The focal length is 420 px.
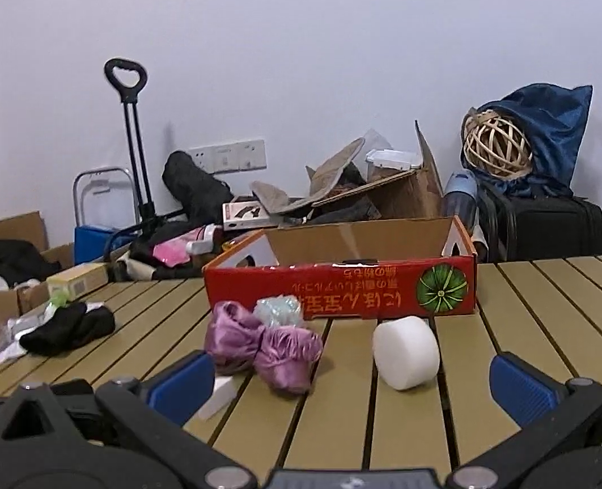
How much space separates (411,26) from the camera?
43.21 inches

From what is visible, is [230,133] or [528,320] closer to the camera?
[528,320]

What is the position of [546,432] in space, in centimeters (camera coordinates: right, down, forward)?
(4.3, 3.4, 6.1)

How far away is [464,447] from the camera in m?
0.251

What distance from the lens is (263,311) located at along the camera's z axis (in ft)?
1.425

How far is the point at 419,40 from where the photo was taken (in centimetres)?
110.3

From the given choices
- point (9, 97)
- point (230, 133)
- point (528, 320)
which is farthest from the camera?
point (9, 97)

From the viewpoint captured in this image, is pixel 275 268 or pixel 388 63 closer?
pixel 275 268

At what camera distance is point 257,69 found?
122.8cm

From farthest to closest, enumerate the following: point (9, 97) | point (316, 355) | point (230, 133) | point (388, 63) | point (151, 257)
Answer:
1. point (9, 97)
2. point (230, 133)
3. point (388, 63)
4. point (151, 257)
5. point (316, 355)

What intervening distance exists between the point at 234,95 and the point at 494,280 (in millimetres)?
1003

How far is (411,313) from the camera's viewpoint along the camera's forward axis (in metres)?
0.474

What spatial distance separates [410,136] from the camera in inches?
46.34

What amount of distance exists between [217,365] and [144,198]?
0.876 meters

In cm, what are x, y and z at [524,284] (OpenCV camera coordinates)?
(30.6, 5.4, 52.1)

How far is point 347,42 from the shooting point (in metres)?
1.151

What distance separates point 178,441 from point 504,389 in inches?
3.72

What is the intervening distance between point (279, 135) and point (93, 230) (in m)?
0.716

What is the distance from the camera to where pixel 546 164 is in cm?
90.6

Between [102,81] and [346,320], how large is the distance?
134.1 cm

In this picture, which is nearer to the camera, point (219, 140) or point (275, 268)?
point (275, 268)

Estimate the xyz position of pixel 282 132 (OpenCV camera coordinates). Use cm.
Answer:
(-6.2, -33.9, 125.8)

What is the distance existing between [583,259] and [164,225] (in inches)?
37.62
